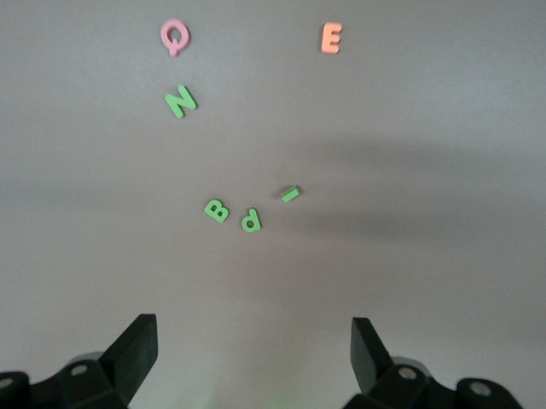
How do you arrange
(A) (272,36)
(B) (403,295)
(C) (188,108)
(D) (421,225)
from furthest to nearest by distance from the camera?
1. (B) (403,295)
2. (D) (421,225)
3. (C) (188,108)
4. (A) (272,36)

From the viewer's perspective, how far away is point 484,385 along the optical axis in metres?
0.097

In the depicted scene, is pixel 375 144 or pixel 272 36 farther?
pixel 375 144

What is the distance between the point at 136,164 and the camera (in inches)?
17.76

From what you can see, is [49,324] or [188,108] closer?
[188,108]

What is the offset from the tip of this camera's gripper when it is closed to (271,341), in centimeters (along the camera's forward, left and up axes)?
(37.2, -0.4, -15.4)

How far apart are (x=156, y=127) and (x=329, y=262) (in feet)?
1.015

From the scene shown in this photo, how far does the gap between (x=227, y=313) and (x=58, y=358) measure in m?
0.301

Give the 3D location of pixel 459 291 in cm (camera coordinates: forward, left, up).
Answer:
(50.7, -28.4, -13.0)

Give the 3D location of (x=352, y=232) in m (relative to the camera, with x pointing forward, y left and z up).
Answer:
(0.479, -0.112, -0.035)

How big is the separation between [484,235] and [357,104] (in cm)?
27.0

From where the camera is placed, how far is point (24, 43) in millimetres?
406

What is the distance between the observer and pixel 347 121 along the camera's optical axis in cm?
43.3

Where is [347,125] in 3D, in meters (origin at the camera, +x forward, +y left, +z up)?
(0.434, -0.095, 0.109)

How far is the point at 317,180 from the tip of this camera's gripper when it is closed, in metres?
0.316

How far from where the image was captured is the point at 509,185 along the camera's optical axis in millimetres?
457

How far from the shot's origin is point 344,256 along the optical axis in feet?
1.610

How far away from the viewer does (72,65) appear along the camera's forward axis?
413 millimetres

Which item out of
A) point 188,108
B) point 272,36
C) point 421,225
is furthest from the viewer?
point 421,225

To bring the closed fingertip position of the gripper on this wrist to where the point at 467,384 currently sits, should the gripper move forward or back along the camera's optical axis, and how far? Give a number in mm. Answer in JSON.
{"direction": "back", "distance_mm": 67}

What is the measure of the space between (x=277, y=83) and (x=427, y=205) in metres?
0.268

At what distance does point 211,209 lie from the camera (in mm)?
464

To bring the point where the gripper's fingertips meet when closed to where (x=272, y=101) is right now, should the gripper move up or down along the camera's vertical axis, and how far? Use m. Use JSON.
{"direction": "up", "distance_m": 0.199}

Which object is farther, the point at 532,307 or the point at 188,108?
the point at 532,307

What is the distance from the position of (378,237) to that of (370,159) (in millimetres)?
115

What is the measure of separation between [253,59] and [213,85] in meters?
0.060

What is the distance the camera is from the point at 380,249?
0.486m
